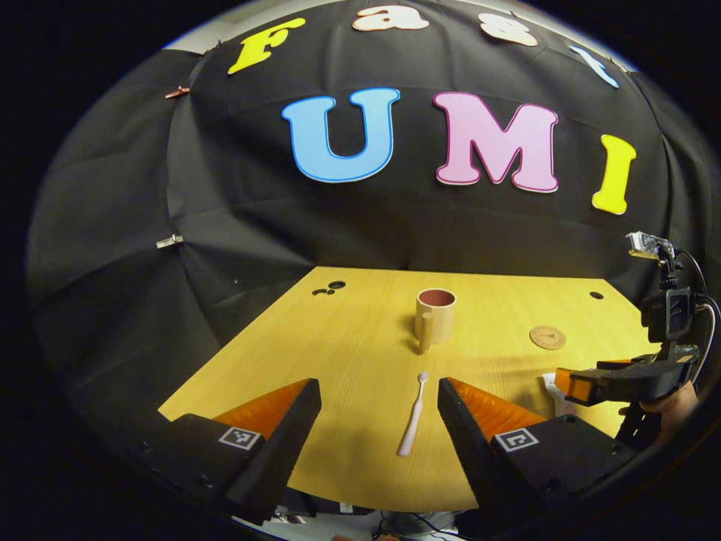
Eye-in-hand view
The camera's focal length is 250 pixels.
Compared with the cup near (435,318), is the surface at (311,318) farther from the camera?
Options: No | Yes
Yes
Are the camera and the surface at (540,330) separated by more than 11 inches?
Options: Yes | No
Yes
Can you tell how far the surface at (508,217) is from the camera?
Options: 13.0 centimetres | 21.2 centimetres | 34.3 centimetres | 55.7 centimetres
55.7 centimetres
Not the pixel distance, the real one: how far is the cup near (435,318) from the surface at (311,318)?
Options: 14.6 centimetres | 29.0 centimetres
29.0 centimetres
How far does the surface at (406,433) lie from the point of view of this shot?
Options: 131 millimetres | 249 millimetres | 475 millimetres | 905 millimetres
249 millimetres
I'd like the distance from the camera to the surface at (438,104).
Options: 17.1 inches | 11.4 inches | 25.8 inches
17.1 inches
